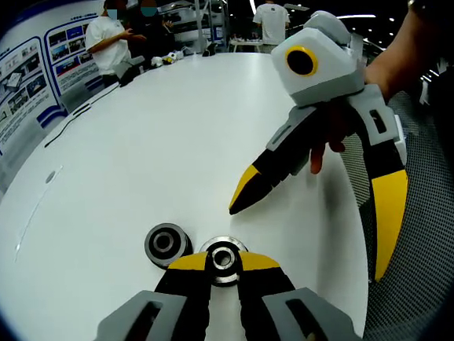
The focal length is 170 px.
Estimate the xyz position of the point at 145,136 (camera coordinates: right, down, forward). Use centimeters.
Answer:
(-15.6, -6.7, 29.0)

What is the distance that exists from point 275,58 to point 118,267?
253mm

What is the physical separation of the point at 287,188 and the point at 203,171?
11.0 cm

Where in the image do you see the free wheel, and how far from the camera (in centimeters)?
(168,244), 13.1 centimeters

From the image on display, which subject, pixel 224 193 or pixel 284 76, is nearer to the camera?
pixel 284 76

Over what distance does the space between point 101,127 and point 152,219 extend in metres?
0.369

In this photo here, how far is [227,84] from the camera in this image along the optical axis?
0.469 m

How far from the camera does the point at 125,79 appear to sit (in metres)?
0.770

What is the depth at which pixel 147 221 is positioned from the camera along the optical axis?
16.6 centimetres

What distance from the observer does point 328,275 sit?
0.113m

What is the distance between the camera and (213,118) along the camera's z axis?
315mm

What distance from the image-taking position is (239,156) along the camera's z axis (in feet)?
0.762

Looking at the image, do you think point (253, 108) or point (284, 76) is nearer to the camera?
point (284, 76)

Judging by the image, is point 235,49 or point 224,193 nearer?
point 224,193

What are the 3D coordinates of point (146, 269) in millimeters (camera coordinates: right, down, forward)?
(-78, 96, 128)

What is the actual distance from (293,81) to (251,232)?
0.148m

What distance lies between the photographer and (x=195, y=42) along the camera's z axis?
1758mm

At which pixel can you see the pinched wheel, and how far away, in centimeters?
[223,258], 12.3 centimeters

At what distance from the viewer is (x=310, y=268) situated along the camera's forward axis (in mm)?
123
